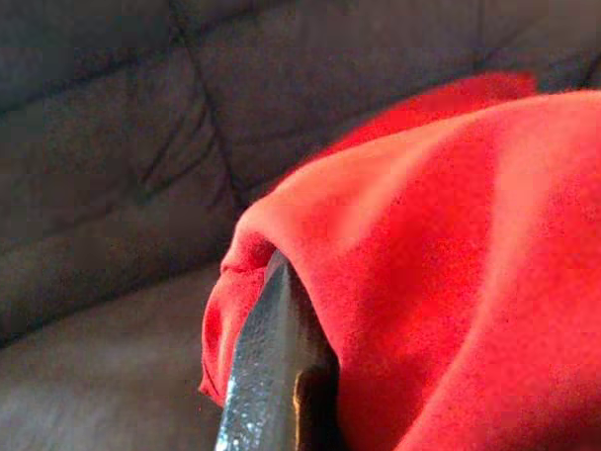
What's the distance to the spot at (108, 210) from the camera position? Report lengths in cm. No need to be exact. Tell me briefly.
The camera is 53 cm from the spot at (108, 210).
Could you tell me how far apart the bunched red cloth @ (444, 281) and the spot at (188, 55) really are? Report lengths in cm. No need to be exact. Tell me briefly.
That's roughly 55 cm.
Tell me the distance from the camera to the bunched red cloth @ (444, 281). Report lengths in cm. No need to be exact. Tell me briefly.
6 cm.
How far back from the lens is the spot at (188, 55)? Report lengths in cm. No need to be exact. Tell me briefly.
About 53 cm.
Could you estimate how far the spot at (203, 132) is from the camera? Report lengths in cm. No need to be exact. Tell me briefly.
It's 53 cm away.
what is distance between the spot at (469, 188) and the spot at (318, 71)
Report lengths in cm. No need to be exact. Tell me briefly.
About 48 cm, straight-line.
